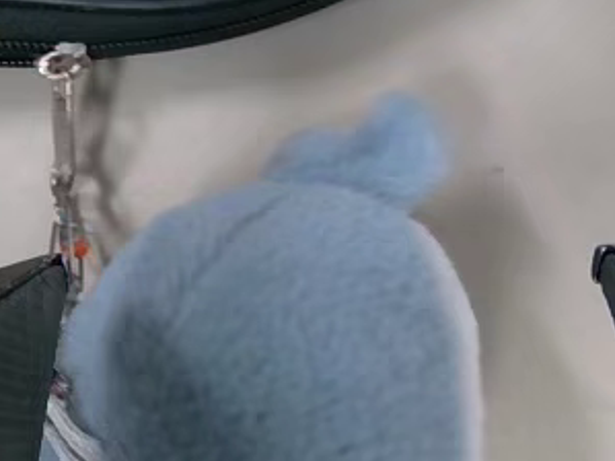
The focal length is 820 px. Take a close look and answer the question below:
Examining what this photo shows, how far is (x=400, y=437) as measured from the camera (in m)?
0.10

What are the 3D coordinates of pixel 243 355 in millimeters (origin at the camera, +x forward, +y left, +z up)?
(99, 8, -15)

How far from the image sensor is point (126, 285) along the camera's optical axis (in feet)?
0.34

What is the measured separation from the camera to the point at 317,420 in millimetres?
98

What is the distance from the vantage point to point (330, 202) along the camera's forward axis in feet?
0.35

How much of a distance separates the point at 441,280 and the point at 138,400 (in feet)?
0.14

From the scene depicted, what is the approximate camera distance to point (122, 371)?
101 millimetres

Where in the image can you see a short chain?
(68,157)

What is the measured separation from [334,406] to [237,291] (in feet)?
0.06

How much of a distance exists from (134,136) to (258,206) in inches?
2.14

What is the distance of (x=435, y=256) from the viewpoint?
0.351 feet

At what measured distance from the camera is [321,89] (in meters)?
0.15

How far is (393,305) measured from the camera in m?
0.10

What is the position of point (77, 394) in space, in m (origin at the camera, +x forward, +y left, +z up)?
(0.104, 0.030, -0.021)
